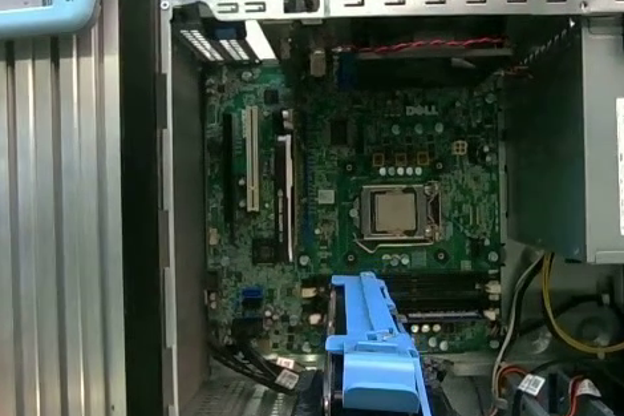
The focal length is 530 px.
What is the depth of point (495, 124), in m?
0.437
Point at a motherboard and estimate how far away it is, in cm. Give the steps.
Pixel: (335, 177)
Endpoints: (209, 209), (499, 209)
Apparent size = 499 - 209 = 290 px
True size ~ 24.2 cm
Distance from the camera = focal length * true size / apparent size = 530 * 24.2 / 290 = 44.2 cm
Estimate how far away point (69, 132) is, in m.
0.458
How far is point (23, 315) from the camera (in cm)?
46.1
